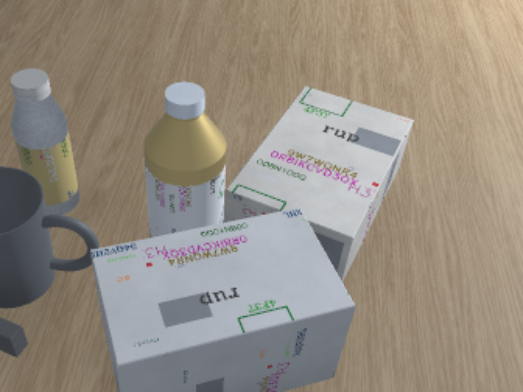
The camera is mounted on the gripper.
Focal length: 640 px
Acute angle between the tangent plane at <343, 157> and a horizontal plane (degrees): 0
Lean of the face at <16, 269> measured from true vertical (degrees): 3
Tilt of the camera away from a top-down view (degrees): 47
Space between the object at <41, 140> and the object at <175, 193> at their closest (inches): 3.2
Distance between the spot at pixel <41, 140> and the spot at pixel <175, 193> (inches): 5.1
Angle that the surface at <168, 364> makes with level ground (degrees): 90
